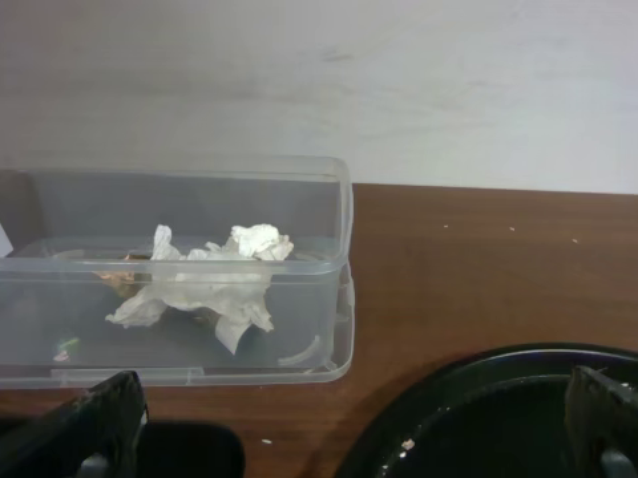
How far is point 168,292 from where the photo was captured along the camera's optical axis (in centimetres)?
28.4

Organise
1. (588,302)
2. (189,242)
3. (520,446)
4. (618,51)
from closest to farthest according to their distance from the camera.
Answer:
1. (520,446)
2. (588,302)
3. (189,242)
4. (618,51)

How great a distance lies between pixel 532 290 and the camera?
400mm

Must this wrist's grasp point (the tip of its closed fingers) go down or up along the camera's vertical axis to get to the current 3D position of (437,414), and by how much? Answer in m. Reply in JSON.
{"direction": "down", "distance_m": 0.083}

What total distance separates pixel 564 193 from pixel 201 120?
520 mm

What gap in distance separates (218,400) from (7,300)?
0.474ft

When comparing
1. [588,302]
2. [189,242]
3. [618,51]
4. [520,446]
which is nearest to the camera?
[520,446]

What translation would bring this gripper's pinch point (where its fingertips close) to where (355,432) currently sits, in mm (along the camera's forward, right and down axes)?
(182, 16, 91)

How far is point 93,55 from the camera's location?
0.573 metres

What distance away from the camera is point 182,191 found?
1.449 ft

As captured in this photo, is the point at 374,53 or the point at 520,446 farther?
the point at 374,53

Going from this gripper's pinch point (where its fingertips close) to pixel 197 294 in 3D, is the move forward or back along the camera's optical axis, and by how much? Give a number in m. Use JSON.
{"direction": "forward", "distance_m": 0.190}

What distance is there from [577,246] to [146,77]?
0.572m

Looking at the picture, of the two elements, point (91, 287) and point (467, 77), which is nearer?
point (91, 287)

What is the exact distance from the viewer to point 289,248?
420mm

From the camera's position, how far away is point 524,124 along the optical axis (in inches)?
21.80

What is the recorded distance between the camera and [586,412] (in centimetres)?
8.2

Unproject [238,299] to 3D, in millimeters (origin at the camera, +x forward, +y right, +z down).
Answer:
(285, -51, 39)

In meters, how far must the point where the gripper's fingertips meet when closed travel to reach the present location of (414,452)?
0.196

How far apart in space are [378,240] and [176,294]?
0.835 ft

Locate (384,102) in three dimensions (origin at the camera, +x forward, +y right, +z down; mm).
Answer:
(562, 87, -179)

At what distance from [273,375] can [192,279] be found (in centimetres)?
9.7

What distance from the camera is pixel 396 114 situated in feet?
1.862

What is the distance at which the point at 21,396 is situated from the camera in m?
0.309

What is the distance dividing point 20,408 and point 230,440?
0.163m

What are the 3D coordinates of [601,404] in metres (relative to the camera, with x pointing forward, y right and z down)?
(0.077, 0.054, 0.032)

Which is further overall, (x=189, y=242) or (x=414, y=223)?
(x=414, y=223)
